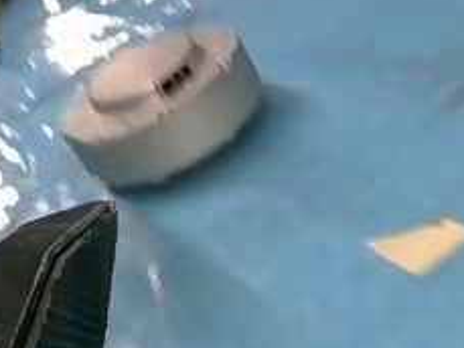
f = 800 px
Reading the picture upward from its lower edge, which comes last, the lid or the motor housing?
A) the motor housing B) the lid
B)
If the lid were shoved to the left across the picture, would it head toward the edge or the middle?
A) the edge B) the middle
A)
